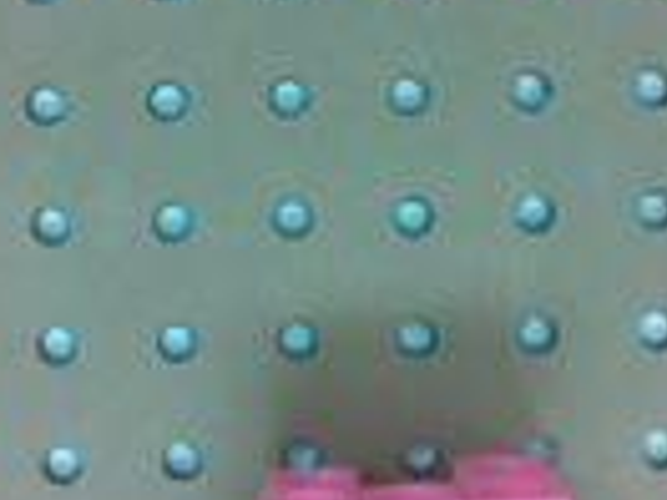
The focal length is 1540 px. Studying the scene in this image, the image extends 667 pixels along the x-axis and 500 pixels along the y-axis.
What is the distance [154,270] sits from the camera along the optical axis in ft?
1.064

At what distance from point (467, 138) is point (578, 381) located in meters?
0.056

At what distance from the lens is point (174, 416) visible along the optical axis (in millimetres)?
327

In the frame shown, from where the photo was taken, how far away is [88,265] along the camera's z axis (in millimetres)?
324

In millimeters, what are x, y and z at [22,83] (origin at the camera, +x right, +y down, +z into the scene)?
(-65, -35, 321)

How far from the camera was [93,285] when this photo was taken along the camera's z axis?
1.066 feet

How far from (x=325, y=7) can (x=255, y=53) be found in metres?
0.017

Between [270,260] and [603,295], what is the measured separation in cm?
7.0

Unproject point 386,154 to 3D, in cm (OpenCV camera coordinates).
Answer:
(1.1, -2.0, 32.1)

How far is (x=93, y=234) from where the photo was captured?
0.324 metres

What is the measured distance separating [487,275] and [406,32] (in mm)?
53

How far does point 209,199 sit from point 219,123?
0.016 metres

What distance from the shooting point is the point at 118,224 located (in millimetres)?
324

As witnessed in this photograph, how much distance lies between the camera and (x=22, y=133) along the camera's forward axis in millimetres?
322

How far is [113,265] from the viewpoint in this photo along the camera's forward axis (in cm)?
32.4

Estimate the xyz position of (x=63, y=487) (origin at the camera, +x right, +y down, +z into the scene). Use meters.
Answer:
(-0.057, 0.050, 0.329)

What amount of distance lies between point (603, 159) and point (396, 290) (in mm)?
51

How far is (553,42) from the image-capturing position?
319 mm
